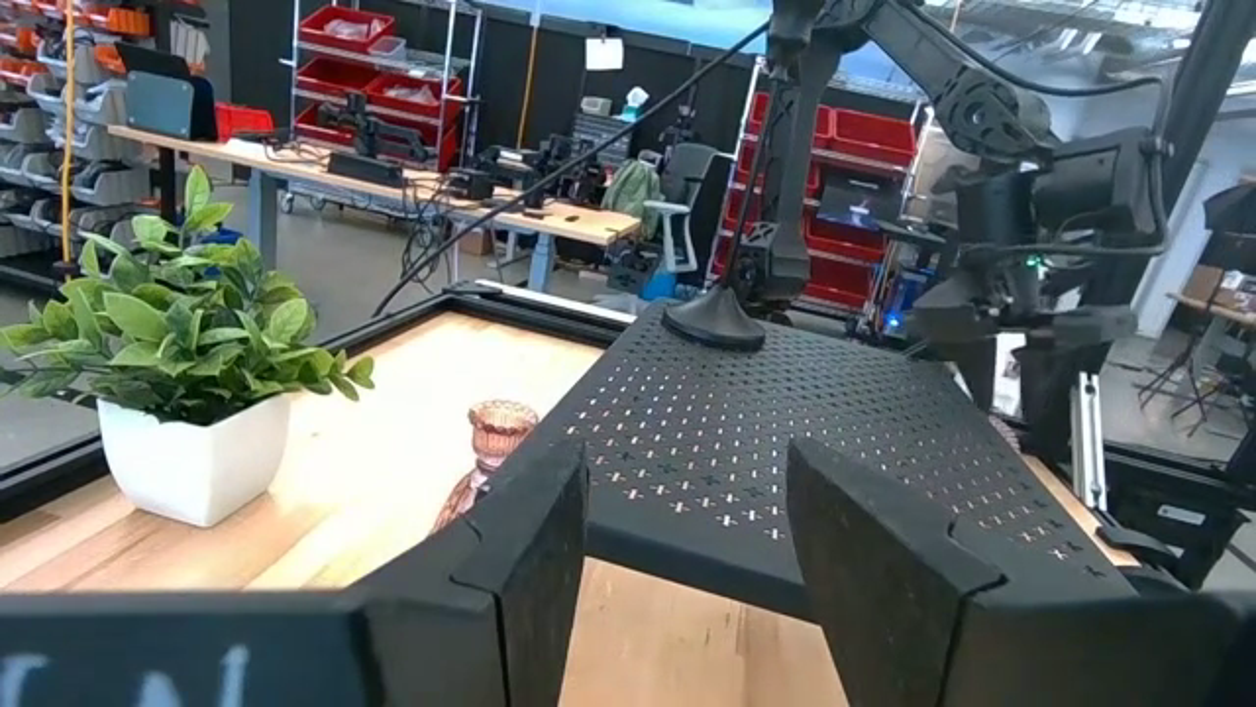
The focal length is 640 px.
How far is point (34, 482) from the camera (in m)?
0.335
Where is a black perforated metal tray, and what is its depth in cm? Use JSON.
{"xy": [687, 413], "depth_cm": 28.7}
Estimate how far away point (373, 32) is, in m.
4.498
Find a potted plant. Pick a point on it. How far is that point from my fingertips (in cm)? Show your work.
Where the fingertips would meet: at (692, 471), depth ≈ 11.0 cm
Potted plant: at (177, 330), depth ≈ 29.4 cm
Ahead = object depth - fingertip depth = 29.4 - 11.0 = 18.4 cm
Right of the fingertips ≈ -22.3 cm
Down from the fingertips ≈ -3.3 cm
Total distance = √(ahead² + right² + down²) = √(18.4² + (-22.3)² + (-3.3)²) = 29.1 cm
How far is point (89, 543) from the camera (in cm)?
31.8
